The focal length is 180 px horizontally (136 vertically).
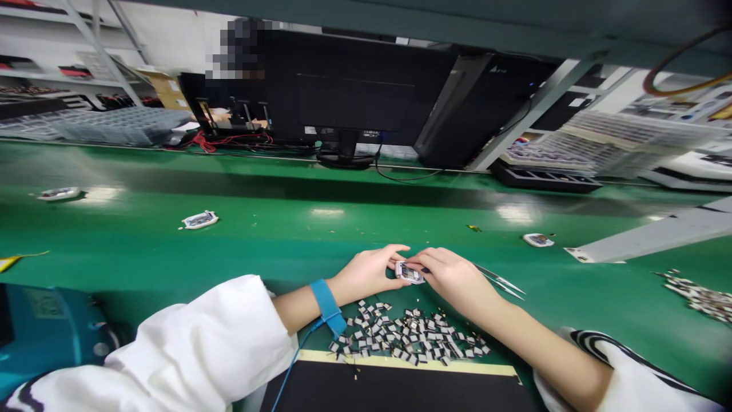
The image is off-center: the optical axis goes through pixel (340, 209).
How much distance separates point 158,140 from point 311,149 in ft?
1.50

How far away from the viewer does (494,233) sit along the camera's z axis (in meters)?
0.39

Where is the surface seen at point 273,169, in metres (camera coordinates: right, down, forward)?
(-0.238, -0.188, 0.627)

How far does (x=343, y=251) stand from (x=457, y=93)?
0.62 metres

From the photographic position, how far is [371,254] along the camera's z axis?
239 mm

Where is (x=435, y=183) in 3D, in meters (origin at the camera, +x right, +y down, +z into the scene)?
(0.298, -0.108, 0.557)

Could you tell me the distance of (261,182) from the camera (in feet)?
2.26

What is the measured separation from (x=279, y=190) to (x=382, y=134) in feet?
1.50

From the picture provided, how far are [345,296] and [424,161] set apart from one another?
0.62 m

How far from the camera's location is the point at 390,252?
9.49 inches

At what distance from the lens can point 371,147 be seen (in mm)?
645

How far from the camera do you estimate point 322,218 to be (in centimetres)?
39.3

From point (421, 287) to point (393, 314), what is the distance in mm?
66

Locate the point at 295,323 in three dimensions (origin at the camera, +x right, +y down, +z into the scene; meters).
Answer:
(-0.047, 0.161, 0.188)

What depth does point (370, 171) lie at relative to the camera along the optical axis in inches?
23.80

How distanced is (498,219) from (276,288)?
0.55 metres

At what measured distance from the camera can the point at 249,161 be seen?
582mm

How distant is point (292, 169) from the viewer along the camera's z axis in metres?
0.63
